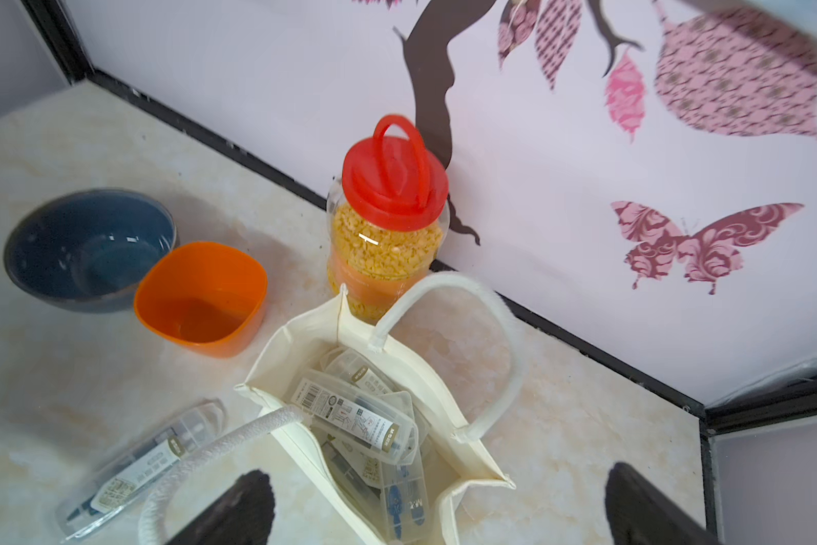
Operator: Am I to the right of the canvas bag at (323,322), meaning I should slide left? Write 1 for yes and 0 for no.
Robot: 1
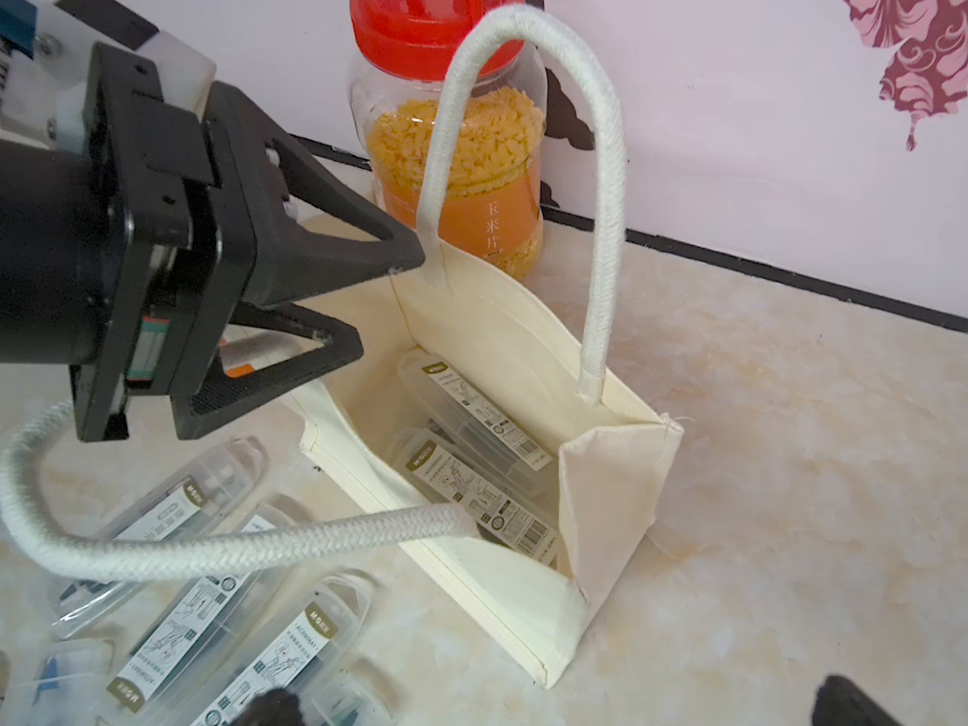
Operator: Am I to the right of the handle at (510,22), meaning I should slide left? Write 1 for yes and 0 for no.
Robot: 1
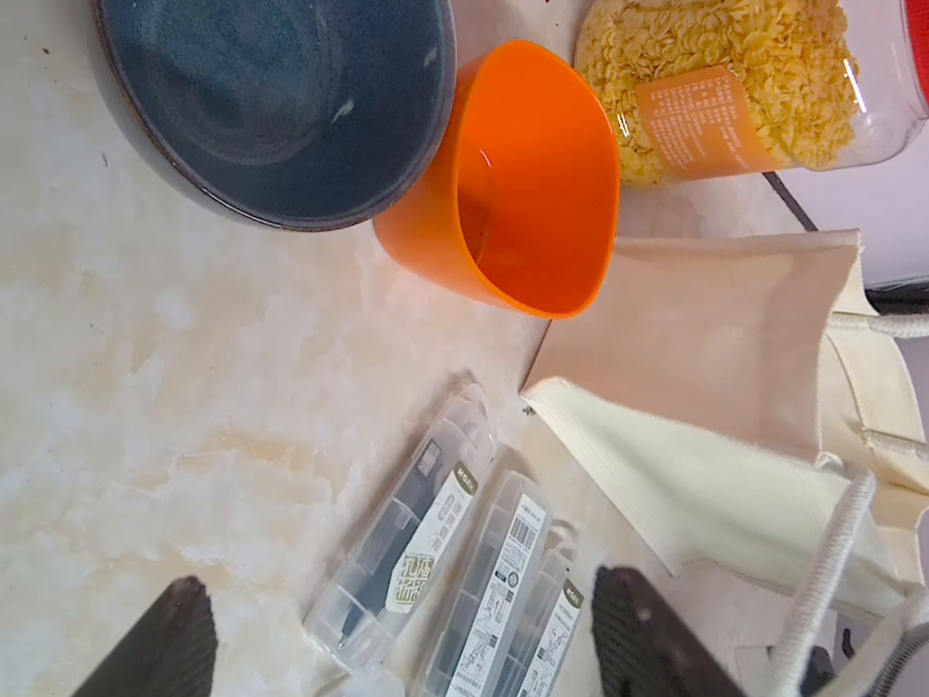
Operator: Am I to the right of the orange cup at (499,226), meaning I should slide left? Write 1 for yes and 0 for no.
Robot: 0
